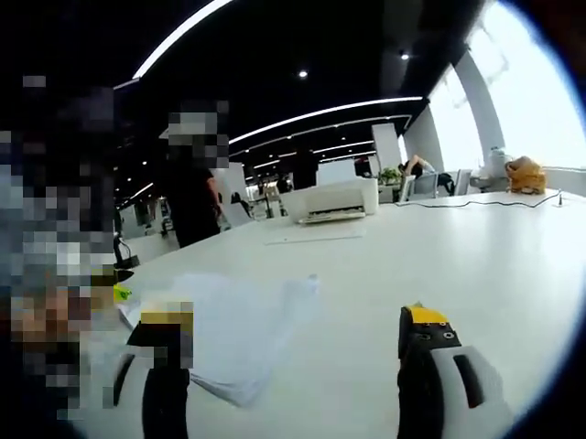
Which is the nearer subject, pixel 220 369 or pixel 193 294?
pixel 220 369

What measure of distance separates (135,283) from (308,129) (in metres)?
5.498

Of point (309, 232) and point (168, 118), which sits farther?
point (168, 118)

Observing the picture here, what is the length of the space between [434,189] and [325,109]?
2797 mm

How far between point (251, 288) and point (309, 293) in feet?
0.345

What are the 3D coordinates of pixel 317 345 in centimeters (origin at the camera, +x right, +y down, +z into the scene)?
(2.3, 11.9, 15.8)

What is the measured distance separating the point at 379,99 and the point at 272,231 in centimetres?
410.2

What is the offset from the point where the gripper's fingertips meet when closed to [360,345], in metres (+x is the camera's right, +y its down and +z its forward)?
(0.050, 0.058, 0.017)

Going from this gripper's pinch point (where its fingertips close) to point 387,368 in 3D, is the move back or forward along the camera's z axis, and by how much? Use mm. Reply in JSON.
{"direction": "back", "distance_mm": 20}

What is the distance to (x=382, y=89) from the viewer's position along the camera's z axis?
2991 millimetres

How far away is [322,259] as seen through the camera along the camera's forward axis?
15.33 inches

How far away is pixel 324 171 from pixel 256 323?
0.992 metres

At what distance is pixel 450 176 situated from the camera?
2.335 m

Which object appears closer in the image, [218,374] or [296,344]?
[218,374]

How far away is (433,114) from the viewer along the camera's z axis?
302.3cm

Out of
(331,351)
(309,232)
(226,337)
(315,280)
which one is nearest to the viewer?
(331,351)

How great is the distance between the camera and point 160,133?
2741mm

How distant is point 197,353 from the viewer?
6.05 inches

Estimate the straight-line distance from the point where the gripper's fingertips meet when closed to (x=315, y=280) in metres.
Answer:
0.178

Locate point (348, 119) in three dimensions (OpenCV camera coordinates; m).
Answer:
(1.507, -2.838, 4.622)

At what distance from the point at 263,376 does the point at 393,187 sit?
10.637ft

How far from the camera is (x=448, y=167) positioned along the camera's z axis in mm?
3062

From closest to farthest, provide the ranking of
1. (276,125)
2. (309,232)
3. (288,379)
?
1. (288,379)
2. (309,232)
3. (276,125)

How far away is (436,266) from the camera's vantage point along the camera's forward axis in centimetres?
23.5

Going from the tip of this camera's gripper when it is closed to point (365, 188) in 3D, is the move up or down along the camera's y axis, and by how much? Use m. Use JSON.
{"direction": "up", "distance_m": 0.188}

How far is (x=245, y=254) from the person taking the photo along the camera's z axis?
0.523m

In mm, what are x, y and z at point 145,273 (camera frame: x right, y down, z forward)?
(-473, 162, 466)
